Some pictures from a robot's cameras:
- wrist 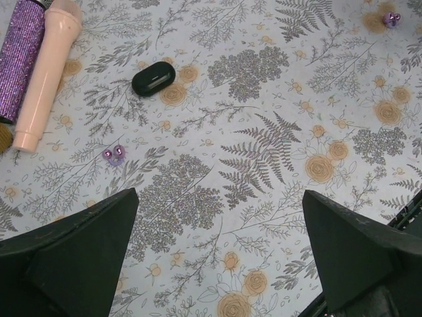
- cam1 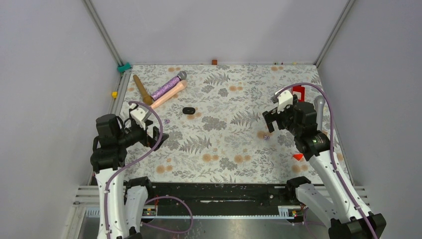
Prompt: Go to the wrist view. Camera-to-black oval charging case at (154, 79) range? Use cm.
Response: 40.1

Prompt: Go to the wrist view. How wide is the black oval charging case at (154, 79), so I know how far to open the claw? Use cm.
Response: 3.7

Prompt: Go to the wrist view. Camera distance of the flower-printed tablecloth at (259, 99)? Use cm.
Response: 42.5

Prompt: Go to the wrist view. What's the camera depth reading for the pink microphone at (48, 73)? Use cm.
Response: 38.9

